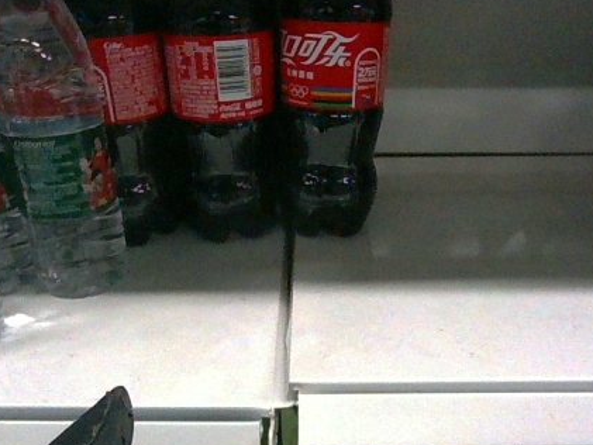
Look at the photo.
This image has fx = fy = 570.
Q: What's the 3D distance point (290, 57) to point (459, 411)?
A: 0.271 m
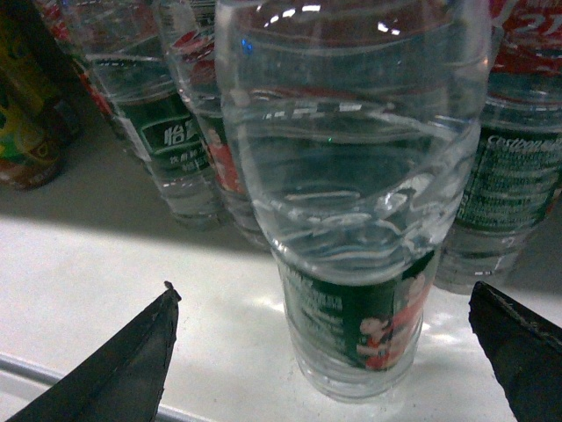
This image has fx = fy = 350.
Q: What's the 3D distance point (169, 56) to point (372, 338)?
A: 0.144 m
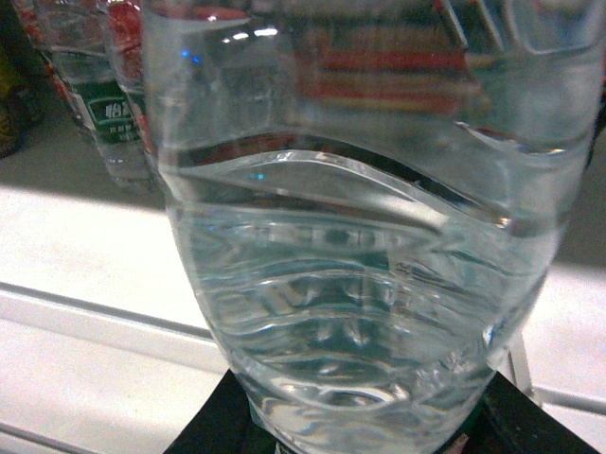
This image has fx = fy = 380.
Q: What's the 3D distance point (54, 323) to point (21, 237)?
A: 0.101 m
